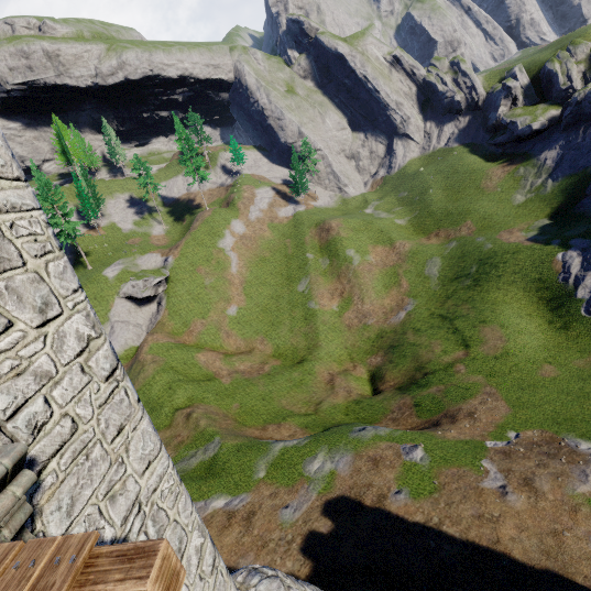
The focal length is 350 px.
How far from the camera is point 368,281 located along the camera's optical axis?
170 ft

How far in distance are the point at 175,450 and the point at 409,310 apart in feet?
105

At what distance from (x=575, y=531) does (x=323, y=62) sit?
8895 cm

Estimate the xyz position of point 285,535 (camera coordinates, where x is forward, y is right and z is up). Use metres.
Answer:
(20.60, -0.59, -14.16)

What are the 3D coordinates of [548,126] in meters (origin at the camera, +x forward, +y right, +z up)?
(57.46, 40.73, 27.24)

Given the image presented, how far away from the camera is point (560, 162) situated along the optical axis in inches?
2045

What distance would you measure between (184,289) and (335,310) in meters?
22.8

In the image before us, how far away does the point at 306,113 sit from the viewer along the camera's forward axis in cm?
7554

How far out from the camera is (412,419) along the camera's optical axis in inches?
1231

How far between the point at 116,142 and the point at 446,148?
66.5 meters

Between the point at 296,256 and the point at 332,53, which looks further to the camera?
the point at 332,53

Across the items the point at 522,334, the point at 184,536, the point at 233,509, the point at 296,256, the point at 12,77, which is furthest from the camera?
the point at 12,77

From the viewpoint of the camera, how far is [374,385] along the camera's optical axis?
4024 centimetres

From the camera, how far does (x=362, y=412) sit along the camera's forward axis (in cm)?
3495

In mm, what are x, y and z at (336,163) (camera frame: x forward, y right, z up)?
(74425, 8535, 27704)

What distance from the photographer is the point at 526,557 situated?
16.6m

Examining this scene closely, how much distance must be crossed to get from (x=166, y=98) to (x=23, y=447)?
87198mm

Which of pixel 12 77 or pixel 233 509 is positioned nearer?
pixel 233 509

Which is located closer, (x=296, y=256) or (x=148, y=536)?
(x=148, y=536)

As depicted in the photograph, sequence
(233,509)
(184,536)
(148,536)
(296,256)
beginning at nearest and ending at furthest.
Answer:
(148,536) < (184,536) < (233,509) < (296,256)

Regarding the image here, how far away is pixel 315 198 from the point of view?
7191 centimetres

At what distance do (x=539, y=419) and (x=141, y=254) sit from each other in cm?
5754

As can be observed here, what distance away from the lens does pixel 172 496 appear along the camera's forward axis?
655 cm
